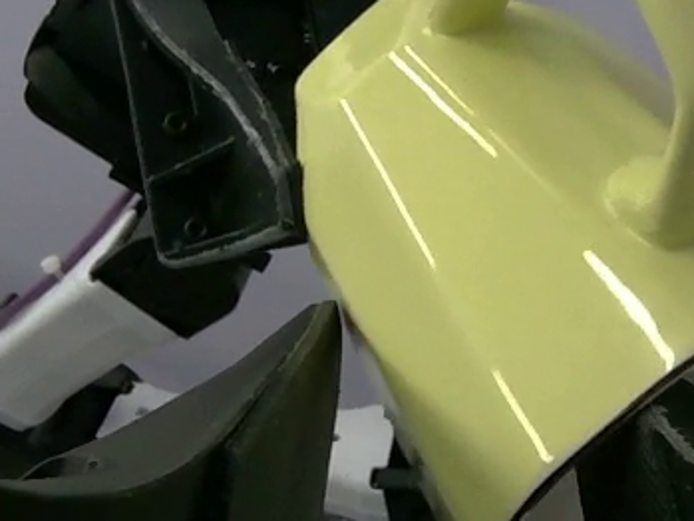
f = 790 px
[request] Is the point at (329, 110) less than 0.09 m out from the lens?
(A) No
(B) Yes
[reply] (A)
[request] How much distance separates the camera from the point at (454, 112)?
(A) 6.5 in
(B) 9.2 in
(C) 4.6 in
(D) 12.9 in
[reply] (C)
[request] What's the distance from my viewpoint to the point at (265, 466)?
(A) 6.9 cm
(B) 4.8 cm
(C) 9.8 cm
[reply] (C)
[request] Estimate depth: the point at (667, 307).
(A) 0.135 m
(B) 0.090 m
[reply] (B)
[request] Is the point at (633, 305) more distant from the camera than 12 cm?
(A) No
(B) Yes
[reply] (A)
